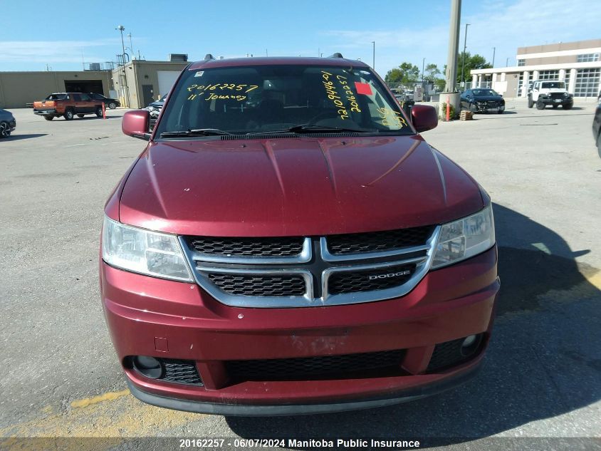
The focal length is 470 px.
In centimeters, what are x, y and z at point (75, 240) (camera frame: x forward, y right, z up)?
(510, -242, -16)

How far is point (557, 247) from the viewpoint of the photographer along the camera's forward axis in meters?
4.60

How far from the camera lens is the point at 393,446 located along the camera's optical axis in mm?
2145

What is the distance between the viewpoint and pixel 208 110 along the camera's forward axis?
3.27 metres

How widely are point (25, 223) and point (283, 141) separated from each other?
4.50 m

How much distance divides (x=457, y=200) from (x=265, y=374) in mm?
1115

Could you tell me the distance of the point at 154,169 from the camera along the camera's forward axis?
2.42 metres

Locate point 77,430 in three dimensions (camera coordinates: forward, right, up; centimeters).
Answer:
(227, -107, -99)

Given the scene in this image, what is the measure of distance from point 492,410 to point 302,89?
239 cm

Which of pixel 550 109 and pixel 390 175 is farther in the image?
pixel 550 109

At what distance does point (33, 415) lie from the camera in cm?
239

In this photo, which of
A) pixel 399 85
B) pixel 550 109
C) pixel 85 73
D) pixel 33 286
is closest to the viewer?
pixel 33 286

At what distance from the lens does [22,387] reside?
2604 mm

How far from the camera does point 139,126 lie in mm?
3548

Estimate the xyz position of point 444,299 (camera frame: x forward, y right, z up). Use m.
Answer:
(1.91, 0.58, -0.30)

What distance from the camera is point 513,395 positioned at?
8.07 ft

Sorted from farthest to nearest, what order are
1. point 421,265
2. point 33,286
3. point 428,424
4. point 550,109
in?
1. point 550,109
2. point 33,286
3. point 428,424
4. point 421,265

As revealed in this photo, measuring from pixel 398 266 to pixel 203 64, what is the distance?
2.69 m

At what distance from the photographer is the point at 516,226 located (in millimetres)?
5252

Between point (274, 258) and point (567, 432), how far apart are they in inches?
63.6

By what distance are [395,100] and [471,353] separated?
81.8 inches

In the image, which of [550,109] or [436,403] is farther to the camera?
[550,109]
